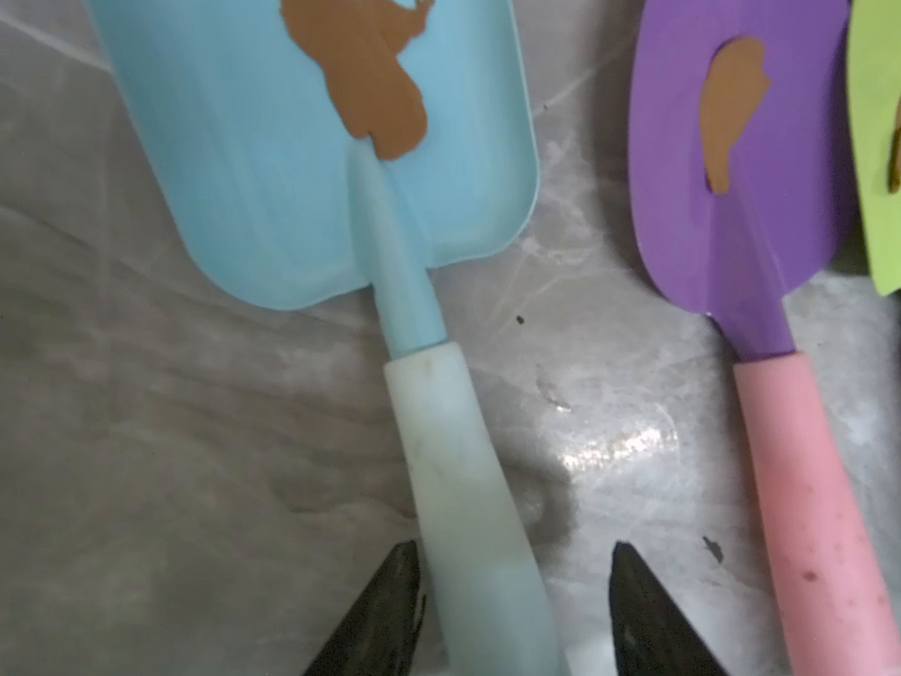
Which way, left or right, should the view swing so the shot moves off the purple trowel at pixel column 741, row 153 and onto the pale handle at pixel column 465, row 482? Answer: Left
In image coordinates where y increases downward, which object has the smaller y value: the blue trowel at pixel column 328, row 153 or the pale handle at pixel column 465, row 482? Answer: The blue trowel
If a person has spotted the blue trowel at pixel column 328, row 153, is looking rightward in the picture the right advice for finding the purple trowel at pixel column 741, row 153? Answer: Yes
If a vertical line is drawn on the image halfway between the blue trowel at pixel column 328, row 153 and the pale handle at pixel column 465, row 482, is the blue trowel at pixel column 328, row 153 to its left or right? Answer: Left
